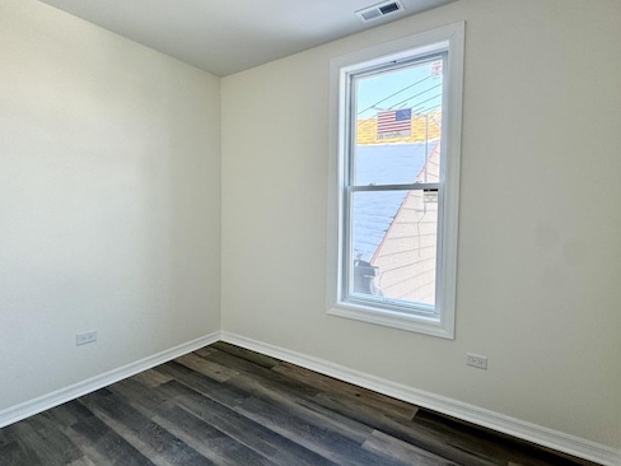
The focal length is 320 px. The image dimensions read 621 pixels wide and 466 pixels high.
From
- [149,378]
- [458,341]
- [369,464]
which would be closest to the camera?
[369,464]

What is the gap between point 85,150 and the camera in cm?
250

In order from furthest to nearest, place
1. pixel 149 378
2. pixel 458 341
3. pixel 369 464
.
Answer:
pixel 149 378, pixel 458 341, pixel 369 464

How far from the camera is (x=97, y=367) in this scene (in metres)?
2.62

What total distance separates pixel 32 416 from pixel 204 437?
3.91 feet

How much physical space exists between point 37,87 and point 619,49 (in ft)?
11.3

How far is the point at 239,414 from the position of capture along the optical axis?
2224 mm

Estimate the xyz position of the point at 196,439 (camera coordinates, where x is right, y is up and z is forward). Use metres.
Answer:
(-0.66, -1.23, 2.00)

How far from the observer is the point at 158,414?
7.38 feet

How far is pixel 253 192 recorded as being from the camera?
3.18 meters

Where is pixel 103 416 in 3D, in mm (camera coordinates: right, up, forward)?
(-1337, -1198, 2236)

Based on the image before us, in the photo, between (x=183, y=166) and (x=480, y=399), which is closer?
(x=480, y=399)

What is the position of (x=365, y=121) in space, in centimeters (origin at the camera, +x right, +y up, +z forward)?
(46, 91, 260)

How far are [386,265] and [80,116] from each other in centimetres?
253

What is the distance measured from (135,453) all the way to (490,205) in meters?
2.52

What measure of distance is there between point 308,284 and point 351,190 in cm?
90

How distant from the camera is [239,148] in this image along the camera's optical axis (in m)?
3.26

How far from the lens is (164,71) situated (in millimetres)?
2924

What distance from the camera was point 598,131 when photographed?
1609 mm

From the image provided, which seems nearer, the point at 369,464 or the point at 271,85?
the point at 369,464

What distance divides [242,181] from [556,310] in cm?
273

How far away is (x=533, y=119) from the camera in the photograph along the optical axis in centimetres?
179

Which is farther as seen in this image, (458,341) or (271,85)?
(271,85)
